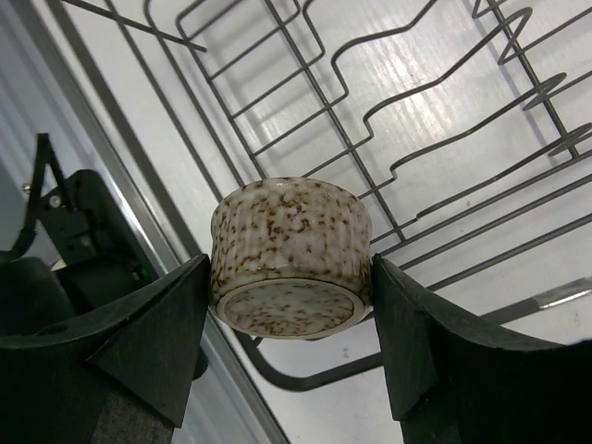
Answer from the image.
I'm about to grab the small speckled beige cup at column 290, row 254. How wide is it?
about 6.0 centimeters
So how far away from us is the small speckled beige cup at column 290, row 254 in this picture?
about 12.0 centimeters
